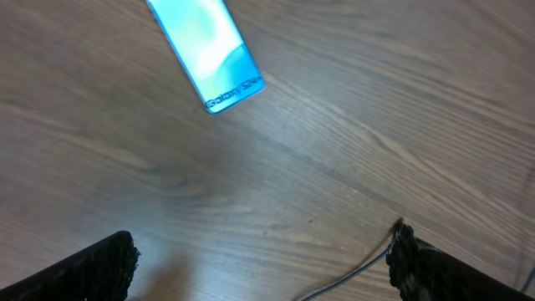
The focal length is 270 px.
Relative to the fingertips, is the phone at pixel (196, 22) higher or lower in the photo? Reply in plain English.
In the photo, the phone at pixel (196, 22) appears higher than the fingertips.

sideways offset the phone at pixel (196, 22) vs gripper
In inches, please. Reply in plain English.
About 3.2 in to the left, I think.

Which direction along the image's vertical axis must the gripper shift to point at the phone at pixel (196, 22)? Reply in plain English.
Shift up, then it points at the phone at pixel (196, 22).

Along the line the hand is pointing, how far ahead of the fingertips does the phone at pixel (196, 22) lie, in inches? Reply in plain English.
Approx. 10.4 in.

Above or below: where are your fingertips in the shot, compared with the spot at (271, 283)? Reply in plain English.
In the shot, the fingertips are above the spot at (271, 283).

